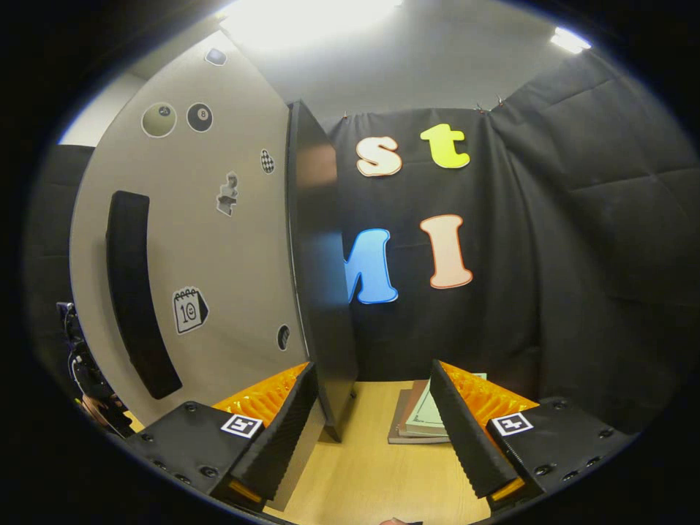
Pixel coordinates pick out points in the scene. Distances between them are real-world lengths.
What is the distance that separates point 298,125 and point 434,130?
732 mm

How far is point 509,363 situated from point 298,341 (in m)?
0.790

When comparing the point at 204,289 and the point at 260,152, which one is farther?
the point at 260,152

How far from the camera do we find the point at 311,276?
424 millimetres

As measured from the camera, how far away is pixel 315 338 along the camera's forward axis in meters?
0.401

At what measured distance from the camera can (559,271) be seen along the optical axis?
45.9cm

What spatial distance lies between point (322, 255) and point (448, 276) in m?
0.510

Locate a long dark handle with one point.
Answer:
(137, 292)

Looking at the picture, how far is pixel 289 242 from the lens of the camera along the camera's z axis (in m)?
0.389

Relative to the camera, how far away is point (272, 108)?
33.2 cm

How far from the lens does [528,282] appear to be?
0.616 metres

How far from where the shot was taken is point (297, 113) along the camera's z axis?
1.302 ft

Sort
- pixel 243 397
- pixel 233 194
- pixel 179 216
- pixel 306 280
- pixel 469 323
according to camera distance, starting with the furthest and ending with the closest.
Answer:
pixel 469 323, pixel 306 280, pixel 233 194, pixel 179 216, pixel 243 397

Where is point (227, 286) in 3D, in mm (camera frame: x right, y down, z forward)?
(-133, 28, 228)

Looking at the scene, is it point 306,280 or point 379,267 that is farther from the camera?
point 379,267

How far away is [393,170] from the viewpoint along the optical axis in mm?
882

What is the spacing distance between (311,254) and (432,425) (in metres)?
0.471

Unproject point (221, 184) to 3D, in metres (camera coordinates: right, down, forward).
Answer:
(-0.148, -0.099, 0.223)
